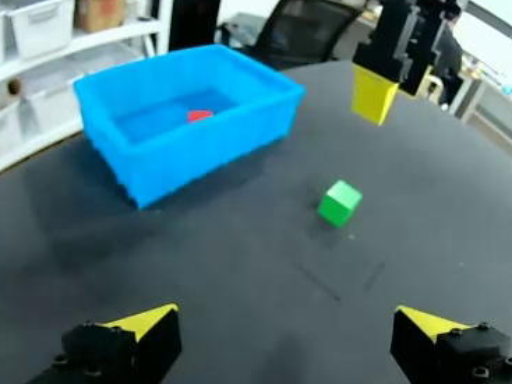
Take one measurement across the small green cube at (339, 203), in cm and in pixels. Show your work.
Real size ~ 4.1 cm
Opposite edges: (328, 220), (351, 186)
Size in pixels = sqrt((351 - 328)**2 + (220 - 186)**2) = 41 px
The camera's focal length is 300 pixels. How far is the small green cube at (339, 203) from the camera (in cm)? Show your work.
Distance from the camera = focal length * real size / size in pixels = 300 * 4.1 / 41 = 30.0 cm
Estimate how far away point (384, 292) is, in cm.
25.5
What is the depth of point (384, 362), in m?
0.21
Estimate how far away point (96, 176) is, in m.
0.26
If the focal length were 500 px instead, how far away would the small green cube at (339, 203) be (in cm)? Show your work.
Distance from the camera = focal length * real size / size in pixels = 500 * 4.1 / 41 = 50.0 cm
